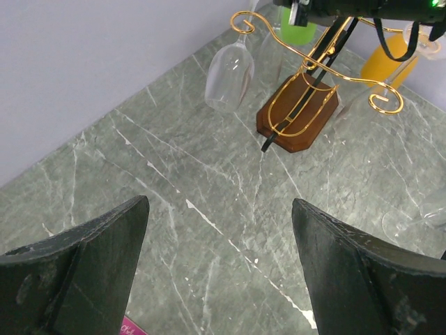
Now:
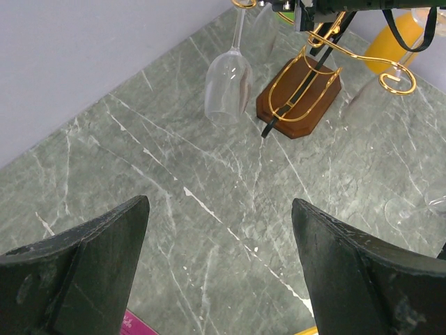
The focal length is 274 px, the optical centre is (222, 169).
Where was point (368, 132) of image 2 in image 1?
[365, 147]
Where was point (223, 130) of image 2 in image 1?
[224, 144]
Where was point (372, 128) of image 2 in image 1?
[369, 143]
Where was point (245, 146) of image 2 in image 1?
[246, 159]
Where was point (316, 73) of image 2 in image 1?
[313, 90]
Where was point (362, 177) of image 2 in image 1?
[360, 190]
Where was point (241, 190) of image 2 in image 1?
[242, 203]
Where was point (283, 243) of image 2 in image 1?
[283, 254]
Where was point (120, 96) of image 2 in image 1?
[126, 111]
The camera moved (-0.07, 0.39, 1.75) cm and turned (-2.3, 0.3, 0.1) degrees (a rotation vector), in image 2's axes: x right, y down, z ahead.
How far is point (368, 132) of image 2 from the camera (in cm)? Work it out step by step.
In image 1: (365, 147)
Lens distortion: small
With the camera's turn undone = (365, 147) rotated by (2.3, -0.3, -0.1) degrees = (364, 136)
Parallax in x = 364 - 368 = -4 px, too small to triangulate
Depth by eye: about 59.5 cm
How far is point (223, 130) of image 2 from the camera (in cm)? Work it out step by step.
In image 1: (224, 144)
Lens distortion: small
With the camera's turn undone = (224, 144) rotated by (2.3, -0.3, -0.1) degrees = (223, 133)
Parallax in y = 133 - 130 = 3 px, too small to triangulate
Depth by eye: about 57.5 cm
